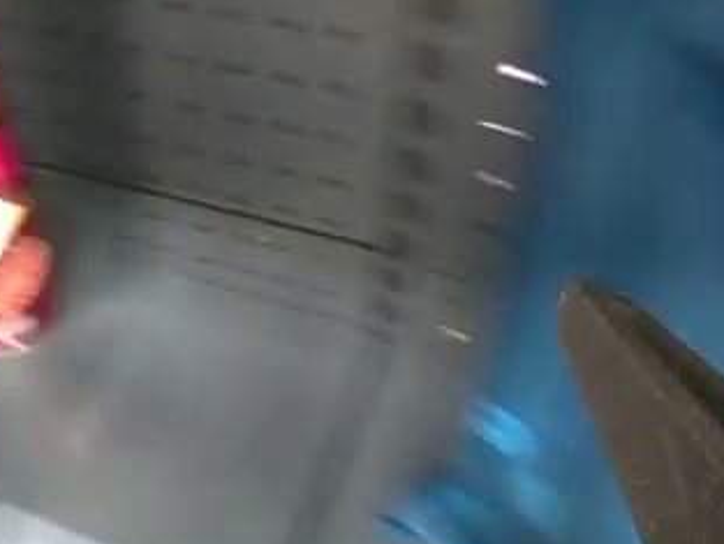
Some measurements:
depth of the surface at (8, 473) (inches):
13.9
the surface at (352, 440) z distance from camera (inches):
15.4
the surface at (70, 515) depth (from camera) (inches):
13.5
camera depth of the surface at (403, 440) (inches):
15.4
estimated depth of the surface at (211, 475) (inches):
14.4
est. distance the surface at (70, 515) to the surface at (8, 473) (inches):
1.7
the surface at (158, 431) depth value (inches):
15.0
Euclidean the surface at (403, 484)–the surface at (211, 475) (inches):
3.7
